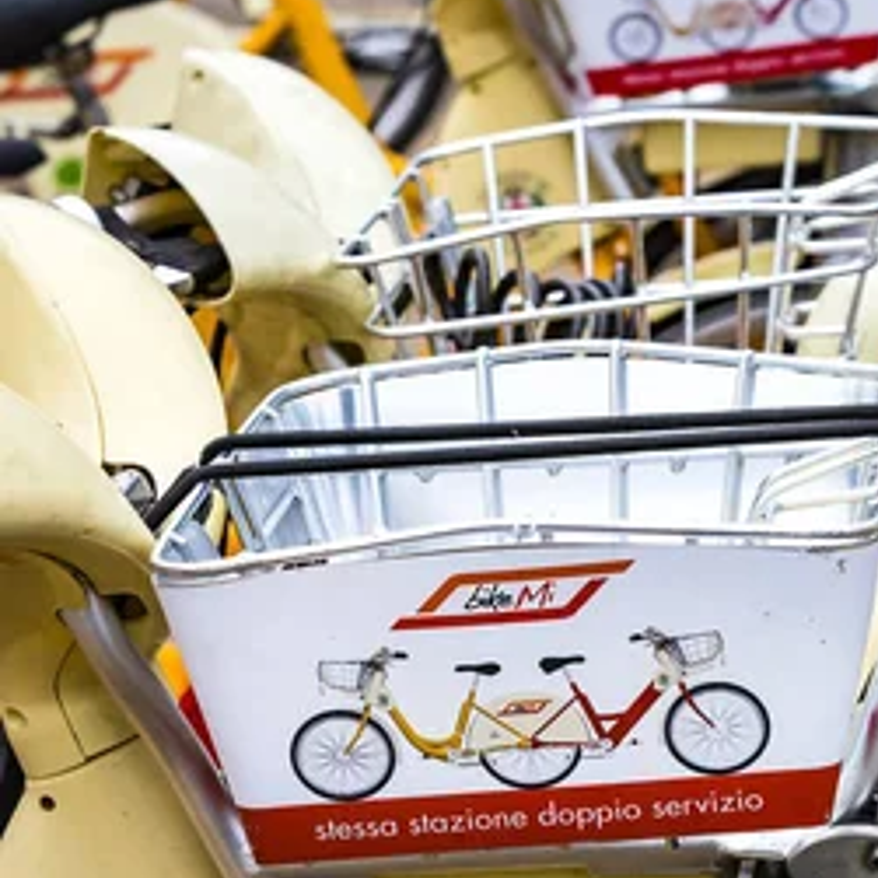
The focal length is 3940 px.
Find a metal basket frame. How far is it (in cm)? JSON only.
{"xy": [638, 222], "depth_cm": 240.8}
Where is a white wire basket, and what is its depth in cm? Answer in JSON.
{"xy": [561, 603], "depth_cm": 185.4}
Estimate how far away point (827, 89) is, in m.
3.293
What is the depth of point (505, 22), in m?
3.429
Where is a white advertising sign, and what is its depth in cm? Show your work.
Position in the image: (526, 694)
Endpoints: (204, 708), (855, 680)
Size in the image = √((855 - 204)² + (708 - 680)²) = 652 px
Physical size ≈ 31.0 cm
Distance from the camera = focal length · physical size / size in the image = 3940 · 31.0 / 652 = 187.3 cm
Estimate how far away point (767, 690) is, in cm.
188.0
